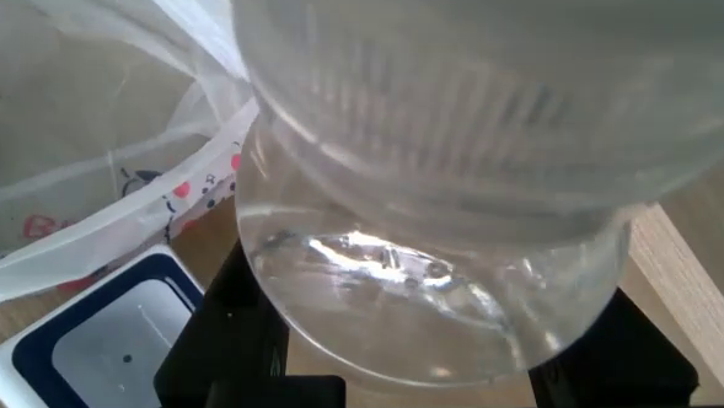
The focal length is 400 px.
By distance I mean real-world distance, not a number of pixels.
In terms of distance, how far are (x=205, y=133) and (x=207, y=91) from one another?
1.31 inches

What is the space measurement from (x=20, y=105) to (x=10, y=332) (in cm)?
15.7

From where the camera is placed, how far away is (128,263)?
0.259 meters

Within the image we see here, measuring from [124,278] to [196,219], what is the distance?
0.061 meters

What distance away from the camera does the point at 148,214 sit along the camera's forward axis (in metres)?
0.258

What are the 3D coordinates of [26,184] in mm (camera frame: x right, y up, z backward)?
(-228, 13, -267)

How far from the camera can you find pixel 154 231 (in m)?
0.263

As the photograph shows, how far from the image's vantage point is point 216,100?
0.319m

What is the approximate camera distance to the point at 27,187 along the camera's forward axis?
26.7 cm

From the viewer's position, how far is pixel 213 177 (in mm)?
293

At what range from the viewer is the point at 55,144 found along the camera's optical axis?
0.934ft

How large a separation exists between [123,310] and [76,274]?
39 mm

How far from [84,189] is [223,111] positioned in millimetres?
115

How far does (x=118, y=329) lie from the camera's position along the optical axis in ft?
0.795

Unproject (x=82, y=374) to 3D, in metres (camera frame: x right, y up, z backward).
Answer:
(-0.161, -0.099, -0.228)

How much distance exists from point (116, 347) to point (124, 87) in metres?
0.192

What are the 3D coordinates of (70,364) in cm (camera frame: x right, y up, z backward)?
(-16.8, -9.3, -22.7)

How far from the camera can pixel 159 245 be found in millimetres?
270
